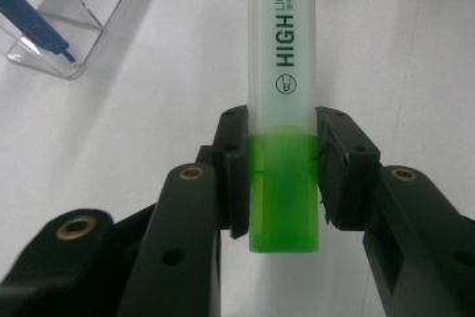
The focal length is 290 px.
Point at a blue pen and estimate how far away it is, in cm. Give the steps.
Location: (20, 19)
Edges: (27, 36), (42, 19)
Apparent span = √((42 - 27)² + (36 - 19)²) = 23 px
Actual span ≈ 1.3 cm
Depth = focal length · actual span / apparent span = 290 · 1.3 / 23 = 16.4 cm
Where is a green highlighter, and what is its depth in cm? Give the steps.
Location: (283, 103)
Edges: (250, 126), (314, 125)
Apparent span = √((314 - 250)² + (126 - 125)²) = 64 px
Actual span ≈ 2.0 cm
Depth = focal length · actual span / apparent span = 290 · 2.0 / 64 = 9.1 cm
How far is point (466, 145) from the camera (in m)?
0.167
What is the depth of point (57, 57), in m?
0.191
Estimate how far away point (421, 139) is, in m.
0.169
